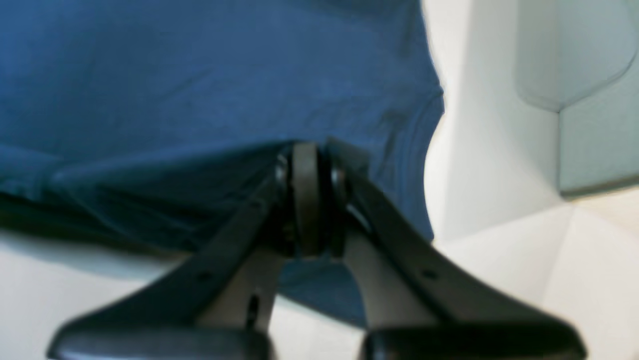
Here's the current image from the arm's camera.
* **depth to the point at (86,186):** 19.3 cm.
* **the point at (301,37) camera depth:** 27.8 cm.
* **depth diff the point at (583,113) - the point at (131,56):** 4.9 cm.
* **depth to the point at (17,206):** 19.0 cm.
